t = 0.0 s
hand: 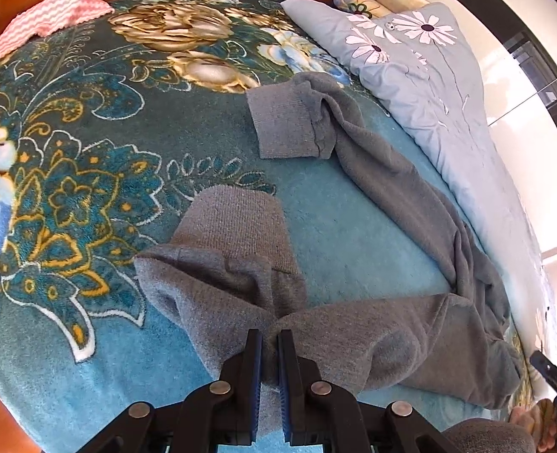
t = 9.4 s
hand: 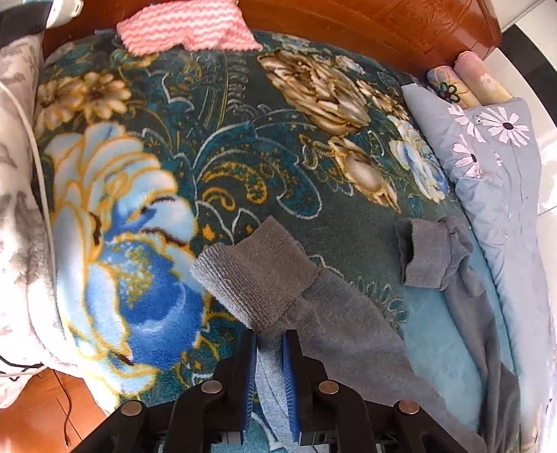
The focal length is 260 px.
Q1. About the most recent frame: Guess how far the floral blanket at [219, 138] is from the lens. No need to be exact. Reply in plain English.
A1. I'd say 24 centimeters.

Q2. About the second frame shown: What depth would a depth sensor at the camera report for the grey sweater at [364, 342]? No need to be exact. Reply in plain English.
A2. 18 centimeters from the camera.

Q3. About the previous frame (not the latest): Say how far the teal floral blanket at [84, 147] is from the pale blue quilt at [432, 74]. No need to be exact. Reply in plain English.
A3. About 86 centimeters apart.

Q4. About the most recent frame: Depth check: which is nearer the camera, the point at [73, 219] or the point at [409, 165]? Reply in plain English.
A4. The point at [73, 219], it seems.

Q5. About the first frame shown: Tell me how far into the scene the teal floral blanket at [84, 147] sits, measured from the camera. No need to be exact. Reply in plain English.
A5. Maybe 17 centimeters.

